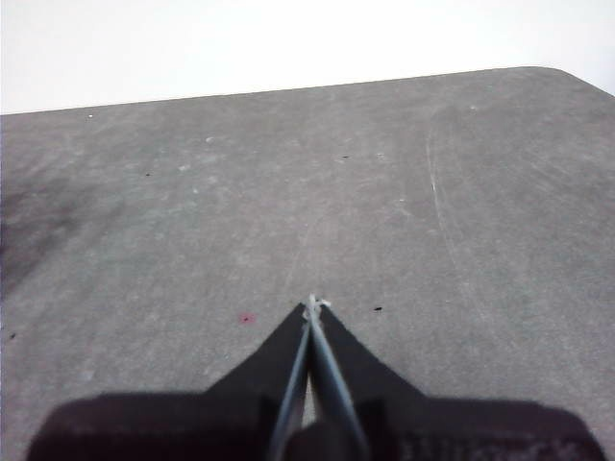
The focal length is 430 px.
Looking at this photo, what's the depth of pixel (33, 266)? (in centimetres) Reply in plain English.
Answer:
Pixel (33, 266) has a depth from the camera of 36.2 cm.
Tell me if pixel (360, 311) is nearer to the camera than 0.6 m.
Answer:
Yep.
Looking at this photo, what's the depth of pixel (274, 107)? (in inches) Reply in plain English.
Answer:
Measured from the camera, pixel (274, 107) is 26.1 in away.
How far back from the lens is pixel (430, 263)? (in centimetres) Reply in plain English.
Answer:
Pixel (430, 263) lies at roughly 32.8 cm from the camera.
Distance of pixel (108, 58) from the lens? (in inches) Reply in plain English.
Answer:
Along the camera's viewing axis, pixel (108, 58) is 26.6 in out.
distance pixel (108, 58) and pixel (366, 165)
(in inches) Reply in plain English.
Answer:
A straight line from pixel (108, 58) to pixel (366, 165) would be 18.6 in long.
